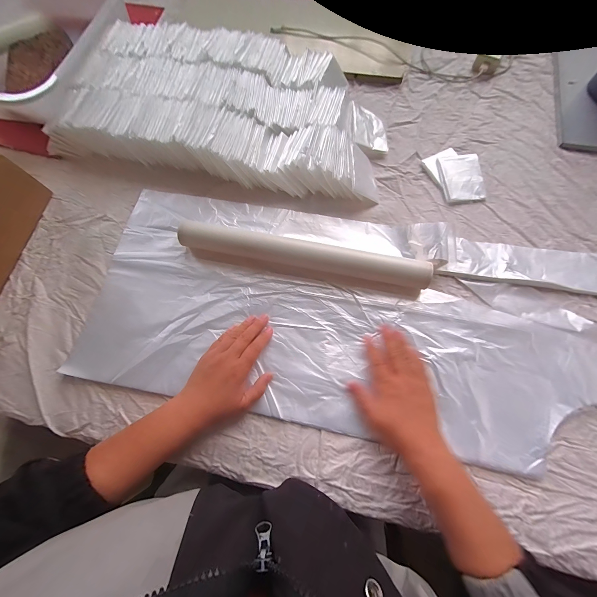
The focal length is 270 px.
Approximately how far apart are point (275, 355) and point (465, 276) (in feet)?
0.985

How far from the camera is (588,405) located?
32.8 centimetres

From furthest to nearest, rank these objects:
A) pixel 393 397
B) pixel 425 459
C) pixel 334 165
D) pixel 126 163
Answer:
pixel 126 163, pixel 334 165, pixel 393 397, pixel 425 459

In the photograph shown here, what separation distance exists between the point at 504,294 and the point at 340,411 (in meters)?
0.289

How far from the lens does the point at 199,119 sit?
424 millimetres

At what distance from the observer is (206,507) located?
0.747 feet

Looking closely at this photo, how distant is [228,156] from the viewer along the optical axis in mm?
406

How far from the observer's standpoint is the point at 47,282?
0.401 m

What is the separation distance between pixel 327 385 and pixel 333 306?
110 millimetres

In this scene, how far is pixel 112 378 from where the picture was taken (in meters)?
0.353

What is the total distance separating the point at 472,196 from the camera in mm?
435

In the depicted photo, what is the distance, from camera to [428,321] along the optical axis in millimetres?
369

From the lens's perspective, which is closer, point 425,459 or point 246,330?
point 425,459

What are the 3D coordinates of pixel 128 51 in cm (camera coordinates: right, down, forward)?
(-30.4, -44.2, 47.5)

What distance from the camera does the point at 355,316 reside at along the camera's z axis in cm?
37.8

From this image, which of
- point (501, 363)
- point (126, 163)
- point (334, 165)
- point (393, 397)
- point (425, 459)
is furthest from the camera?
point (126, 163)

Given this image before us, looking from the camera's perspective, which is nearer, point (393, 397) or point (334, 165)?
point (393, 397)

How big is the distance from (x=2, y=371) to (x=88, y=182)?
33.1cm

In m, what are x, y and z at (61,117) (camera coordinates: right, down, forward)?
(-0.385, -0.294, 0.432)

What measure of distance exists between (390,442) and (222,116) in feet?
1.718

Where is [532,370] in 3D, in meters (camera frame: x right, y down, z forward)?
(0.302, 0.093, 0.342)

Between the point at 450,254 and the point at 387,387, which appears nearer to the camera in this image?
the point at 387,387

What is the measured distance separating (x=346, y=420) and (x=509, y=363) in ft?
0.744
